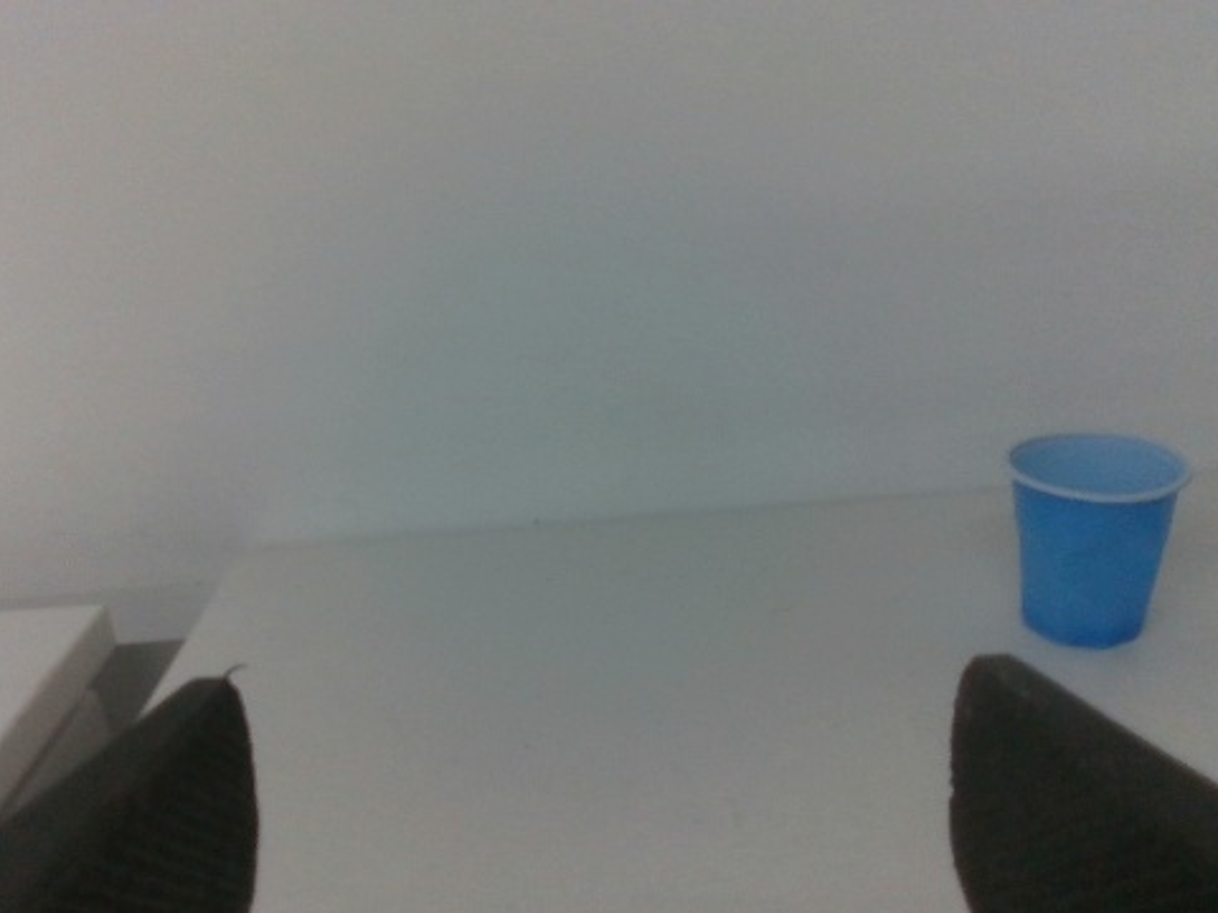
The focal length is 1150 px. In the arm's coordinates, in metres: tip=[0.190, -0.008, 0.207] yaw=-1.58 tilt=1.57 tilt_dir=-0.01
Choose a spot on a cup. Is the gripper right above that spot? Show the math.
Cup: at (1082, 579)
Going straight down, the gripper lands: below the picture
Gap right in the picture: about 0.202 m
Gap up in the picture: about 0.325 m
Picture right, in the arm's axes = (cos(yaw), sin(yaw)) = (cos(-1.58), sin(-1.58)) = (-0.009, -1.000)
Picture up, in the arm's axes = (-sin(yaw), cos(yaw)) = (1.000, -0.009)
Move = gap right * picture right + gap up * picture up = 0.202 * (-0.009, -1.000) + 0.325 * (1.000, -0.009) = (0.323, -0.205) m
Goal = tip + move = (0.190, -0.008) + (0.323, -0.205) = (0.513, -0.213) m
Length of the move = sqrt(0.323^2 + (-0.205)^2) = 0.383 m
Lined up (within 0.02 m)? 0.383 >= 0.02, so no
